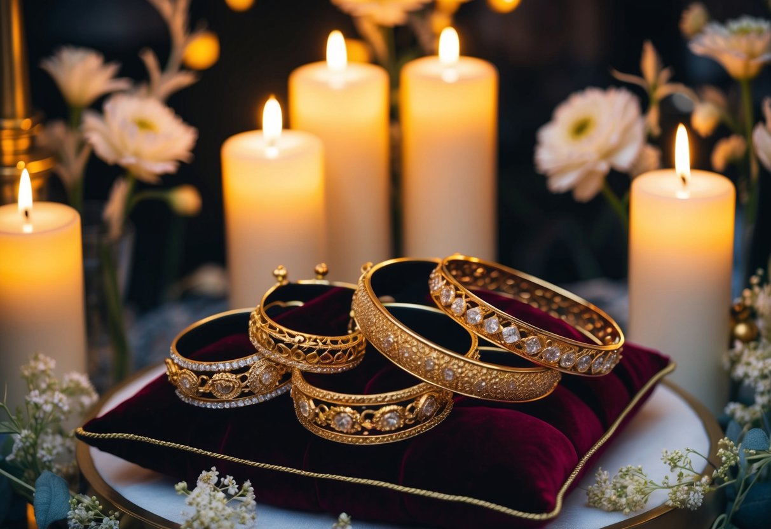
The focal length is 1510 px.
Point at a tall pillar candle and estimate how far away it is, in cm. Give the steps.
Location: (683, 274)
Opposite edges: (681, 126), (716, 412)
Apparent span = sqrt((716 - 681)^2 + (412 - 126)^2) = 288 px
Physical span ≈ 12.0 cm
Depth = focal length * physical span / apparent span = 1510 * 12.0 / 288 = 62.9 cm
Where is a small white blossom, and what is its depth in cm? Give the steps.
Location: (590, 140)
Opposite edges: (546, 184), (634, 95)
Apparent span = sqrt((634 - 546)^2 + (184 - 95)^2) = 125 px
Physical span ≈ 5.6 cm
Depth = focal length * physical span / apparent span = 1510 * 5.6 / 125 = 67.6 cm
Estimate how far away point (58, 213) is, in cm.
61.9
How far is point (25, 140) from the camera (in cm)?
66.6
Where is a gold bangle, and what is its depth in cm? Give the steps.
Location: (433, 352)
Opposite edges: (356, 290), (536, 398)
Apparent span = sqrt((536 - 356)^2 + (398 - 290)^2) = 210 px
Physical span ≈ 7.2 cm
Depth = focal length * physical span / apparent span = 1510 * 7.2 / 210 = 51.8 cm
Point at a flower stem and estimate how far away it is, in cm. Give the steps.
Location: (750, 148)
Opposite edges: (745, 79), (753, 224)
Apparent span = sqrt((753 - 745)^2 + (224 - 79)^2) = 145 px
Physical span ≈ 6.6 cm
Depth = focal length * physical span / apparent span = 1510 * 6.6 / 145 = 68.7 cm
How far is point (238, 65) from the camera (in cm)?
81.3
